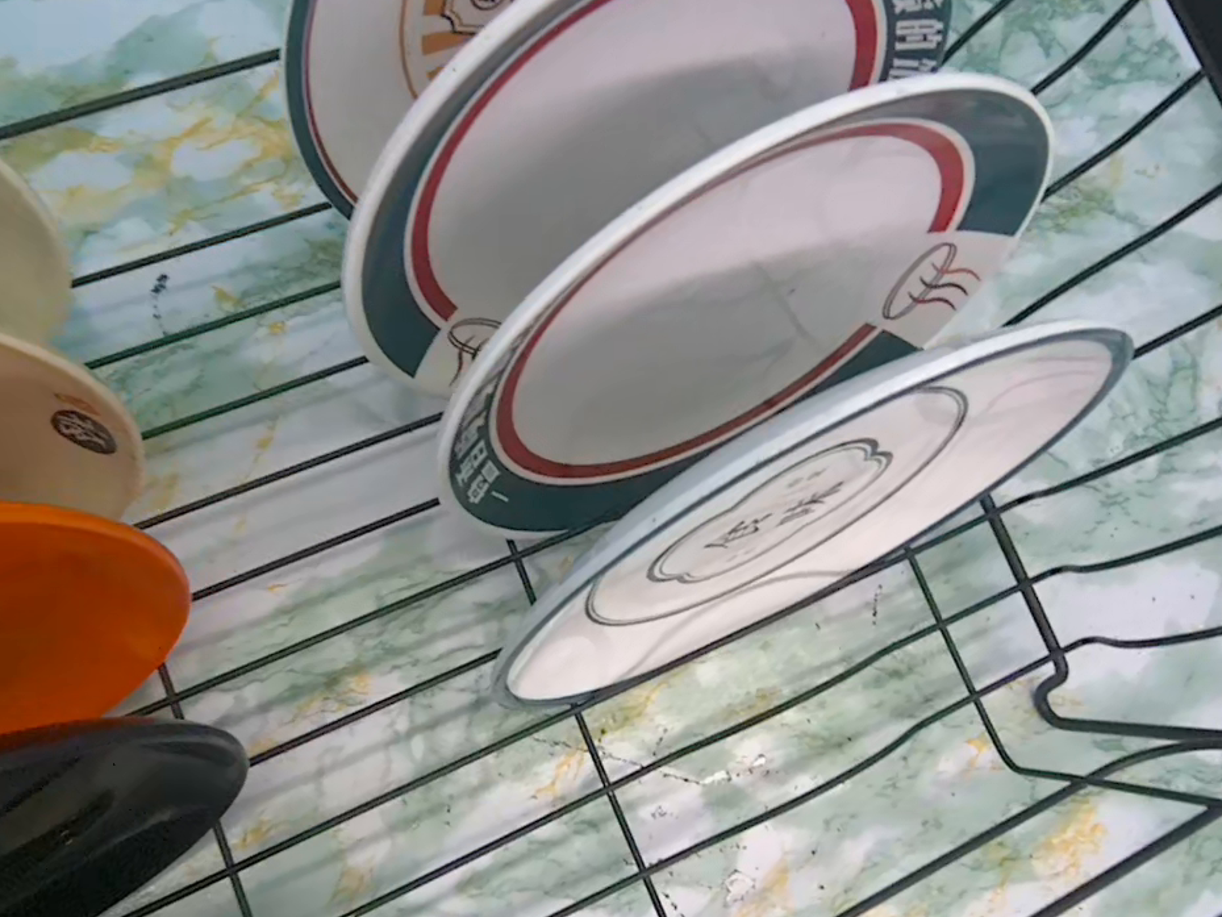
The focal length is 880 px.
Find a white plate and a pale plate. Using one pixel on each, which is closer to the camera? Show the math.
White plate: at (757, 3), depth ≈ 21.3 cm
Pale plate: at (809, 254), depth ≈ 24.2 cm
Compare the depths: 21.3 < 24.2
Closer to the camera: white plate
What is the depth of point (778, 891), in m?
0.314
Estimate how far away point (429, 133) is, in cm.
18.8
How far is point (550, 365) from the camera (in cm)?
22.6
